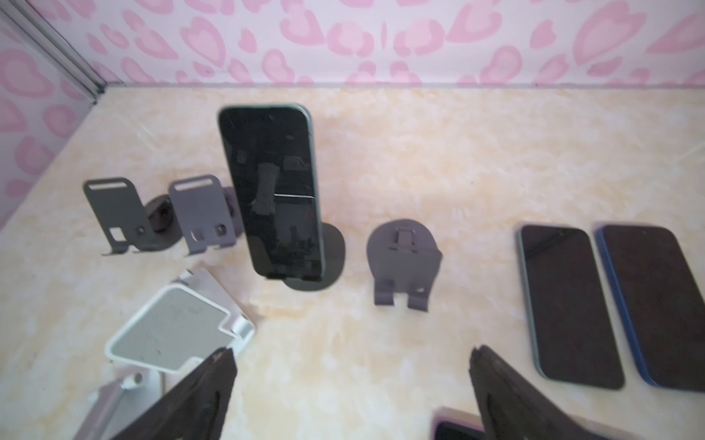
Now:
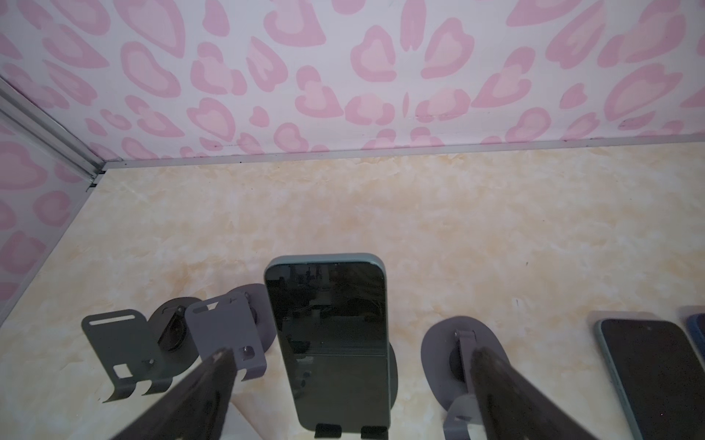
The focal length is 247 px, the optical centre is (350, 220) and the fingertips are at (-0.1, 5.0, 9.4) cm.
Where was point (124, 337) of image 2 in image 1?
[119, 203]
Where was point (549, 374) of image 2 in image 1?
[470, 265]
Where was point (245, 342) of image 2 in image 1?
[219, 221]
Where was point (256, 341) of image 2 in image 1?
[229, 225]
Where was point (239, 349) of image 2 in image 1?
[215, 227]
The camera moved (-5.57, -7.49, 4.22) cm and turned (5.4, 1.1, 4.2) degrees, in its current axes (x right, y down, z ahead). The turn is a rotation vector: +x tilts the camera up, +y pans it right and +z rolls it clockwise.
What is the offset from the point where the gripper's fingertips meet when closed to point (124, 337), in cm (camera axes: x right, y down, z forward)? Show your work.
In image 1: (119, 203)
Lens distortion: small, but non-square pixels can throw off triangulation
Depth by eye ≈ 22.7 cm
Right of the camera ≈ -20.9 cm
Down from the camera ≈ 10.0 cm
From the fingertips = (right, down, depth) - fingertips = (-20.9, 10.0, 22.7) - (-0.1, 5.0, 9.4) = (-20.8, 5.0, 13.3) cm
Between the fingers? no
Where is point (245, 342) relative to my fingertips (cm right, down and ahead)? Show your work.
In image 1: (219, 221)
Lens distortion: small, but non-square pixels can throw off triangulation
Depth by eye ≈ 24.5 cm
Right of the camera ≈ -10.5 cm
Down from the camera ≈ 11.3 cm
From the fingertips = (right, down, depth) - fingertips = (-10.5, 11.3, 24.5) - (-0.1, 5.0, 9.4) = (-10.4, 6.3, 15.1) cm
Between the fingers? no
